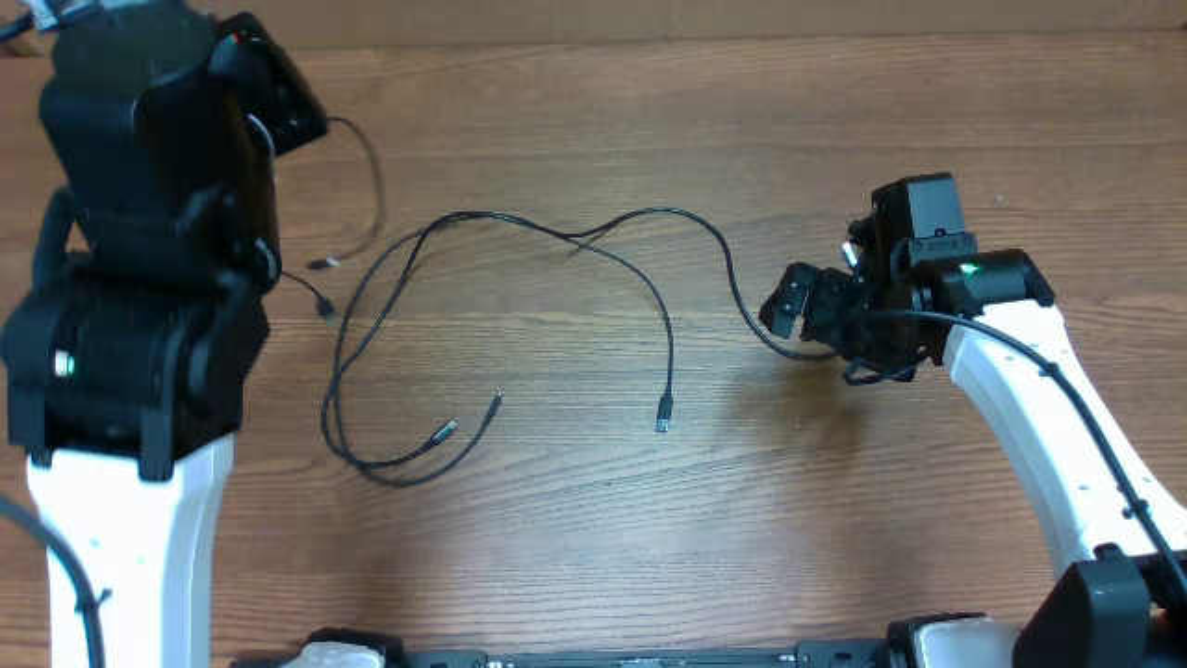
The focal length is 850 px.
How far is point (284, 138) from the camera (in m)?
0.457
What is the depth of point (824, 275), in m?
0.728
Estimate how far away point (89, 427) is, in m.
0.320
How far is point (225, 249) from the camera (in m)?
0.368
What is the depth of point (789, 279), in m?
0.742
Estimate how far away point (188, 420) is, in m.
0.329
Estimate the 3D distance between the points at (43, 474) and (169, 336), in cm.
7.6
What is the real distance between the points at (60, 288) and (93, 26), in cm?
10.1
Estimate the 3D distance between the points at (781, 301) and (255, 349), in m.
0.486
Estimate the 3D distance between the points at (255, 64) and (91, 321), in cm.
16.6
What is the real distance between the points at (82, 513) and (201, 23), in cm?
19.5
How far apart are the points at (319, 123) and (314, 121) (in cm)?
0.3
